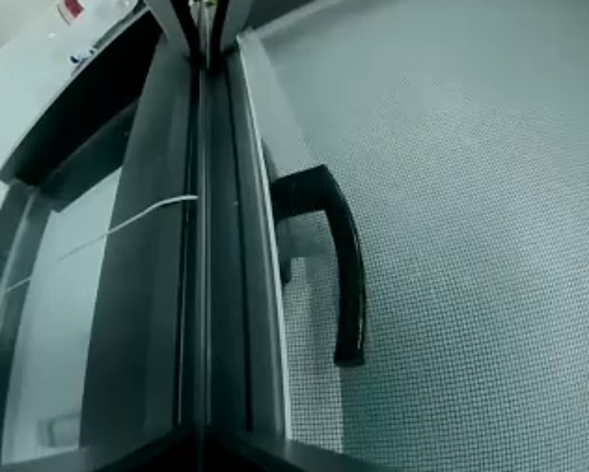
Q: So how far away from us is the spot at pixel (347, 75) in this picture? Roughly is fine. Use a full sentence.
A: The image puts the spot at pixel (347, 75) at a depth of 28 cm.
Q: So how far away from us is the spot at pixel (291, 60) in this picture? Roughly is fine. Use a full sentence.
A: The image puts the spot at pixel (291, 60) at a depth of 33 cm.
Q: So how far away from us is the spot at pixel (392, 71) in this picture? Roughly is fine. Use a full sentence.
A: The image puts the spot at pixel (392, 71) at a depth of 27 cm.
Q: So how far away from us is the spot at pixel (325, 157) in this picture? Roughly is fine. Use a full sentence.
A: The image puts the spot at pixel (325, 157) at a depth of 24 cm.
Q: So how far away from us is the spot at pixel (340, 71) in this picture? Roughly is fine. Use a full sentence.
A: The image puts the spot at pixel (340, 71) at a depth of 29 cm.
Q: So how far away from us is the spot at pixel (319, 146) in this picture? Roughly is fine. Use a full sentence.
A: The image puts the spot at pixel (319, 146) at a depth of 25 cm.
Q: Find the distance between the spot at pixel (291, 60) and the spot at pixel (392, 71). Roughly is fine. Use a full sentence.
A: As the crow flies, the spot at pixel (291, 60) to the spot at pixel (392, 71) is 12 cm.
